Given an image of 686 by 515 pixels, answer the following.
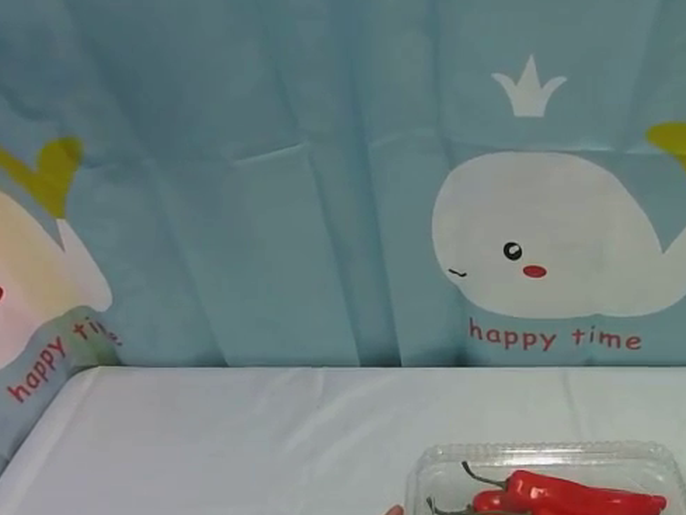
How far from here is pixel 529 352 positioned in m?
0.691

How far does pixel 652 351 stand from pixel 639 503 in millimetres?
229

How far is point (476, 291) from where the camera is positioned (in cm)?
66.2

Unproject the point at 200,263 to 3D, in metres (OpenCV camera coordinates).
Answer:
(-0.141, 0.008, 0.675)

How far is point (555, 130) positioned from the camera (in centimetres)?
52.3

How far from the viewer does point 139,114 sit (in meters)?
0.568

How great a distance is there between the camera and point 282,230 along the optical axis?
25.09 inches

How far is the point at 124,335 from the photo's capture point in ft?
2.520

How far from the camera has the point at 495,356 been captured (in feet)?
2.333

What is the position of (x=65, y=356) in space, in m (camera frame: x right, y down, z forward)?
(-0.320, 0.130, 0.794)

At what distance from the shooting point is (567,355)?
681mm

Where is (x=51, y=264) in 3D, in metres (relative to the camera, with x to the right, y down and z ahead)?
(-0.319, 0.011, 0.767)

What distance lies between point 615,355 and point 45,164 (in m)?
0.588

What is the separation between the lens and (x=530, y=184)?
560mm

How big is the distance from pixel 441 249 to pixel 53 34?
14.58 inches
